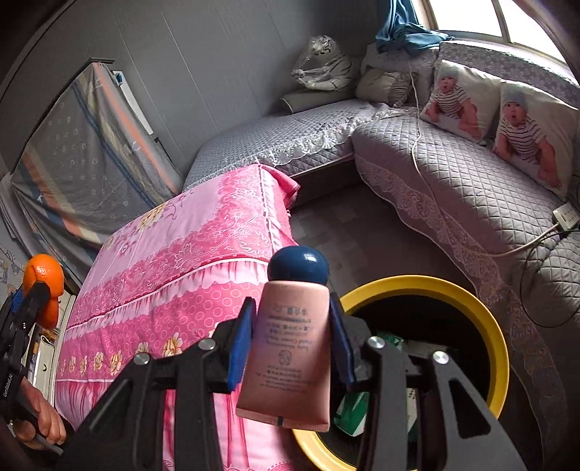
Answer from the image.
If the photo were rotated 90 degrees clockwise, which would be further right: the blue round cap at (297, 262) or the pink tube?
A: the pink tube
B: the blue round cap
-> B
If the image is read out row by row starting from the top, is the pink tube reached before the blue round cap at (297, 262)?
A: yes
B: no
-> B
